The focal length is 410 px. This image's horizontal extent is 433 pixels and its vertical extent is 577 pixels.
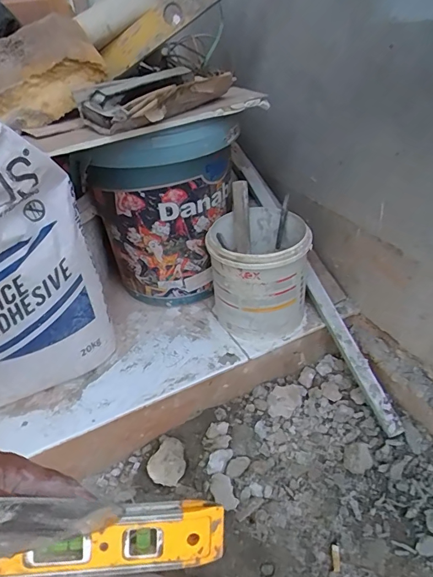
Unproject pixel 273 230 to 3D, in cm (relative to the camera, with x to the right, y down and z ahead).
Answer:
(11.4, -11.6, 81.4)

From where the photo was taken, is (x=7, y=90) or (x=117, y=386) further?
(x=117, y=386)

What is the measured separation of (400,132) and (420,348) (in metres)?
0.362

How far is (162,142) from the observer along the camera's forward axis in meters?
0.634

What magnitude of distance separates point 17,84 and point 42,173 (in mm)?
164

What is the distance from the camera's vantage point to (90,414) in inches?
26.25

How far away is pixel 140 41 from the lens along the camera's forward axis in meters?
0.728

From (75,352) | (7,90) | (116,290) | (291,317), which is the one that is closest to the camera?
(7,90)

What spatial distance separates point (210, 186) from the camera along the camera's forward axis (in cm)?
74.0

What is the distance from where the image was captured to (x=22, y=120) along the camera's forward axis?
1.995 feet

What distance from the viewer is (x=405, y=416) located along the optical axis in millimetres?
709

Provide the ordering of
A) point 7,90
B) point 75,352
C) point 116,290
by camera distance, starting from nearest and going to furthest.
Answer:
point 7,90, point 75,352, point 116,290

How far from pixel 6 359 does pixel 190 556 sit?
457 mm

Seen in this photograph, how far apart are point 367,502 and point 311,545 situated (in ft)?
0.388

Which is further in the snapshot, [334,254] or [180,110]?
[334,254]

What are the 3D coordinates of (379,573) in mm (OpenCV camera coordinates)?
(230, 403, 576)

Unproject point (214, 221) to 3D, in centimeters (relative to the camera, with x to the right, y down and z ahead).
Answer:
(-0.5, -12.9, 78.9)

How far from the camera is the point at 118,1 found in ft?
2.434

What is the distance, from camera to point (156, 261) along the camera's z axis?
802 millimetres

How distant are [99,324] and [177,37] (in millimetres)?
732

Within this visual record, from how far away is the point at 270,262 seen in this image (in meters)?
0.667

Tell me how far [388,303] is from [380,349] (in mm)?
98
